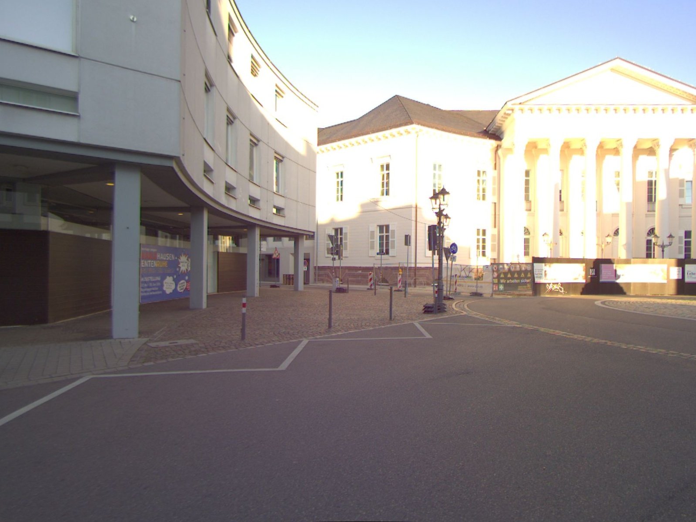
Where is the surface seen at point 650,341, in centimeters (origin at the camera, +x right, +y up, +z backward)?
(613, -157, -842)

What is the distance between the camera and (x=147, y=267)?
17.2 m

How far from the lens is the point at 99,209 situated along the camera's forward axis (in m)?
15.2

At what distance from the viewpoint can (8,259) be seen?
403 inches

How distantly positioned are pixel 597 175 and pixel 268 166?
104 ft

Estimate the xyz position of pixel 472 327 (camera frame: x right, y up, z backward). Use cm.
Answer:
(307, -157, -1038)

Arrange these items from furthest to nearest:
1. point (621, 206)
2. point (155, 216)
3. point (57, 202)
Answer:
point (621, 206)
point (155, 216)
point (57, 202)

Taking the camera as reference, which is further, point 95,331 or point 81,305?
point 81,305

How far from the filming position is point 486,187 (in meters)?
39.7

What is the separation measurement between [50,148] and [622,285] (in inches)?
1353

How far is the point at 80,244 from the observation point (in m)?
12.4

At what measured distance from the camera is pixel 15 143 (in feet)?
26.0

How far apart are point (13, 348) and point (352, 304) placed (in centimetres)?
1124

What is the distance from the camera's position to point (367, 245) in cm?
3868

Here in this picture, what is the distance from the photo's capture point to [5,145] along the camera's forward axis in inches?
318

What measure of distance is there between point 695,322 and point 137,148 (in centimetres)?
1439

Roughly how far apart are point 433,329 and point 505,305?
7.90 metres

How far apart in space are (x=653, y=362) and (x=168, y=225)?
2286 centimetres

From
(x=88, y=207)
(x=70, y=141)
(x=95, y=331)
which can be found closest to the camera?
(x=70, y=141)

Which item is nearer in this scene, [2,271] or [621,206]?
[2,271]

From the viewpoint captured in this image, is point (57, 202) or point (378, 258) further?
point (378, 258)

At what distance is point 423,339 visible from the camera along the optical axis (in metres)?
8.77

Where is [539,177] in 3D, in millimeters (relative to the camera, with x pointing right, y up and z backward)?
(17689, 7353, -38806)
